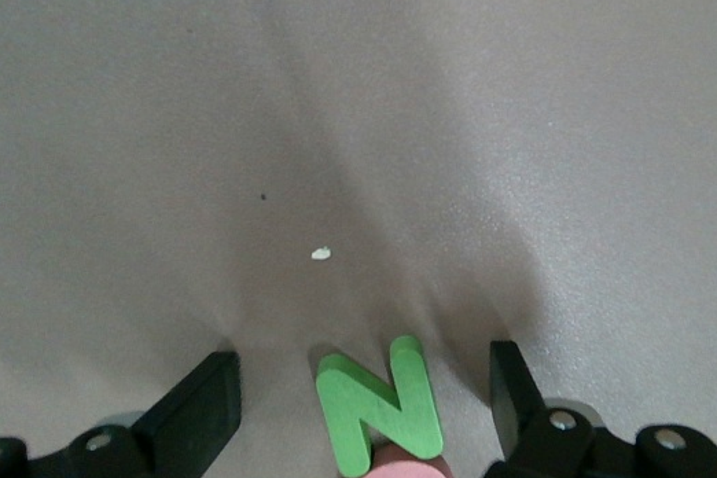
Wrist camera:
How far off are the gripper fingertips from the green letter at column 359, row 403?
About 2.6 centimeters.

